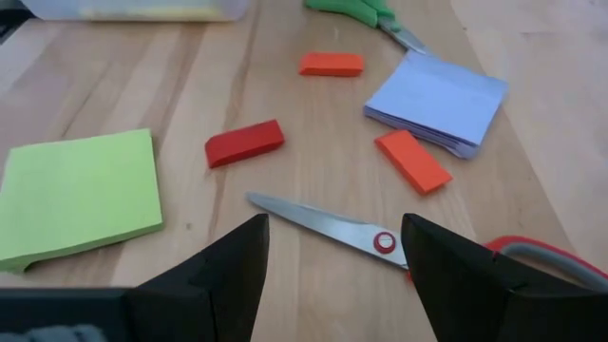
The Euclidean distance from the red scissors seen at <381, 237> to the point at <40, 199> measures 18.0cm.
The red scissors seen at <381, 237> appears at a camera distance of 15.5cm.
The point at <292, 213> lies at a distance from the point at <61, 72> of about 23.6cm.
The point at <96, 123> has a depth from the camera of 21.5cm.
The camera sees the point at <40, 199> at a depth of 16.1cm.
Seen from the camera, the point at <481, 185> lies at a depth of 17.8cm.
When the point at <61, 72> and the point at <292, 213> are compared by distance to the camera, the closer is the point at <292, 213>.
